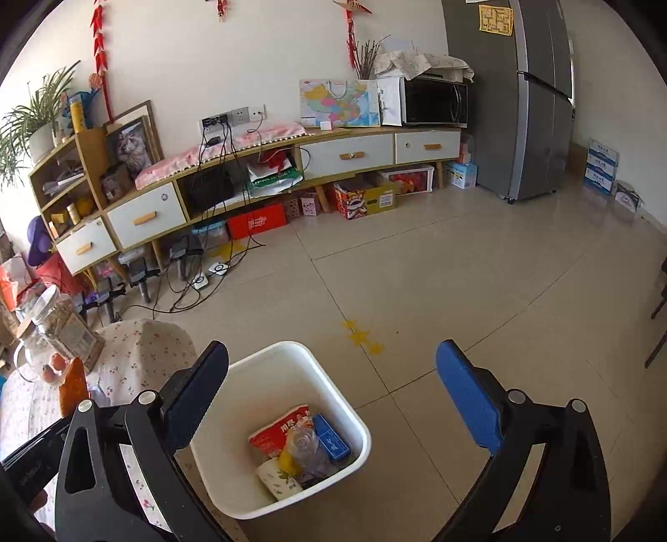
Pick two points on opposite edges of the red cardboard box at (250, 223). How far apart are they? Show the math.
Physical size ≈ 27.4 cm
Opposite edges: (229, 230), (284, 213)
Size in pixels = √((284 - 229)² + (230 - 213)²) = 58 px
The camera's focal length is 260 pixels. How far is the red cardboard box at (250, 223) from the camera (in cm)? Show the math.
Distance = focal length × physical size / size in pixels = 260 × 27.4 / 58 = 122.8 cm
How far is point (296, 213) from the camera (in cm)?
126.2
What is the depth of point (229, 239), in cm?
116.3
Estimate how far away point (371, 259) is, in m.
0.958
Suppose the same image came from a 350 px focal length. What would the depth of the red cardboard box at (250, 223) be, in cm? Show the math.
Distance = focal length × physical size / size in pixels = 350 × 27.4 / 58 = 165.3 cm
